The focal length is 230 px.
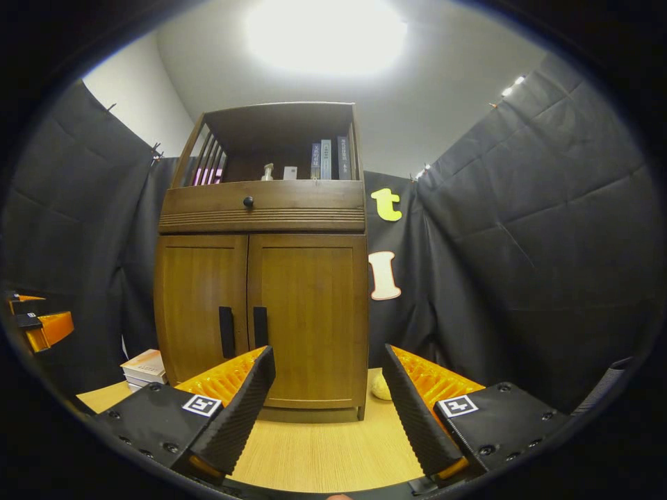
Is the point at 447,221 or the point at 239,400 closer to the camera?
the point at 239,400

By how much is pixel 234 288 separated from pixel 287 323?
0.156 meters

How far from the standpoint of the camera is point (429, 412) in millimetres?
62

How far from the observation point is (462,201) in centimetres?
96.3

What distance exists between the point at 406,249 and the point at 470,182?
25.28 inches

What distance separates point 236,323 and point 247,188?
38.3cm

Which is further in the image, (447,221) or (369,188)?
(369,188)

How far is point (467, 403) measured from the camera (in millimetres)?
57

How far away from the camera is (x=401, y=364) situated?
114 millimetres

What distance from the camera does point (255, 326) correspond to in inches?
17.84

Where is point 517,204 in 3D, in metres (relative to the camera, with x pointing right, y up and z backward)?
(0.719, 0.207, -0.630)

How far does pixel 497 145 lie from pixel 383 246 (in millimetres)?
975

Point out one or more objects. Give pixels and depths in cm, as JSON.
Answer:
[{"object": "brown wooden shoe cabinet", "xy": [263, 278], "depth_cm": 48.7}, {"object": "round knob", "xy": [248, 201], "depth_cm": 50.2}, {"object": "dark vertical handle", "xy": [226, 332], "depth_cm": 44.8}]

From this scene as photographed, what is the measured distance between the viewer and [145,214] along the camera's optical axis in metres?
1.005

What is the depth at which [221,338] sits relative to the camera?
0.444 meters

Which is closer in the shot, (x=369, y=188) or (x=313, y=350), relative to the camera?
(x=313, y=350)

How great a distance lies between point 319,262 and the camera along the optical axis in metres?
0.502

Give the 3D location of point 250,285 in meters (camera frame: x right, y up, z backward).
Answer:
(-0.191, -0.093, -0.482)
